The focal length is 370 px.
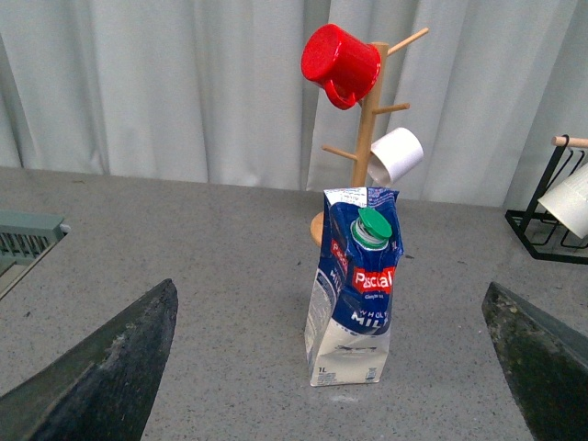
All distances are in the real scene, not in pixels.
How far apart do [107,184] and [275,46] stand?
1.341 feet

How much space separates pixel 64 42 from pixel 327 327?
65.1cm

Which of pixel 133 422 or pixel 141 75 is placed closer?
pixel 133 422

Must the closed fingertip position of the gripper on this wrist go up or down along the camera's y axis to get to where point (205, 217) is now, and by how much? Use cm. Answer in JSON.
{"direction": "up", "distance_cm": 3.4}

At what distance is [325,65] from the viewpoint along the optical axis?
40.9cm

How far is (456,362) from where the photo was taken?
414mm

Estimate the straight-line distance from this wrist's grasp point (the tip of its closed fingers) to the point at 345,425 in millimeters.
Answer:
302

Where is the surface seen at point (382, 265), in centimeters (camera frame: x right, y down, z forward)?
(6.9, 3.1, 28.5)

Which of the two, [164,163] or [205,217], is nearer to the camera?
[205,217]

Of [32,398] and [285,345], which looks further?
[285,345]

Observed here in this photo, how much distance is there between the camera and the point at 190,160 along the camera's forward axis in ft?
2.336

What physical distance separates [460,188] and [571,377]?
2.288ft

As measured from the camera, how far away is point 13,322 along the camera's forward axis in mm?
424

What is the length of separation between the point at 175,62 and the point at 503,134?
0.579 metres

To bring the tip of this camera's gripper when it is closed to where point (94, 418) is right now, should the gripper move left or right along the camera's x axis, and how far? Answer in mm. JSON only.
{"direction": "left", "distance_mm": 46}

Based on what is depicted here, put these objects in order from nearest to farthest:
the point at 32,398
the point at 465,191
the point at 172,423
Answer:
1. the point at 32,398
2. the point at 172,423
3. the point at 465,191

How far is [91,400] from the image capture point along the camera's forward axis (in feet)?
0.211

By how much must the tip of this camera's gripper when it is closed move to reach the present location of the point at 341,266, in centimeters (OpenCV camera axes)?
(3.0, 1.6, 20.9)

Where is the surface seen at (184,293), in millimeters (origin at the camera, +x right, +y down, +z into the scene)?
(-143, 88, 479)

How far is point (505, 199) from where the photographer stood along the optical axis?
28.42 inches

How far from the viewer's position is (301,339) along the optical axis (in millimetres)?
429

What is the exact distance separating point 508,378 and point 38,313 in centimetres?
50.3

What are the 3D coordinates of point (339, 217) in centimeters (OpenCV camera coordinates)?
(3.7, -0.7, 29.6)

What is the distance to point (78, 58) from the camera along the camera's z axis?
25.13 inches

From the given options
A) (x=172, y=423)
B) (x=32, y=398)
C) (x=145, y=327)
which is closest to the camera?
(x=32, y=398)

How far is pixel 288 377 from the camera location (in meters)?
0.387

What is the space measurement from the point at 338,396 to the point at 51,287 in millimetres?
387
